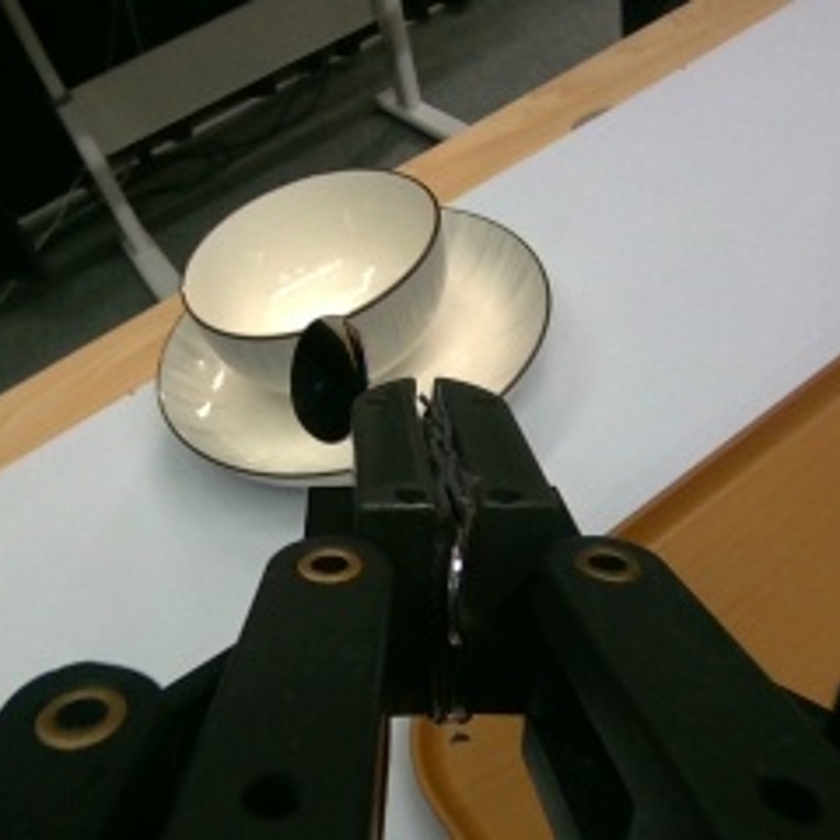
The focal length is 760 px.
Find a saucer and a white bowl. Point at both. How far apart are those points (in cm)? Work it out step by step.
Saucer: pixel (232, 421), depth ≈ 34.8 cm
White bowl: pixel (323, 250), depth ≈ 36.7 cm
Offset in the image plane ≈ 9.2 cm
Depth offset = 36.7 - 34.8 = 1.9 cm
Straight-line distance = √(offset in the image plane² + depth offset²) = √(9.2² + 1.9²) = 9.4 cm
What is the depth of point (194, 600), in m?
0.302
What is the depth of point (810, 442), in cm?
27.5
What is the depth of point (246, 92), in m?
2.159
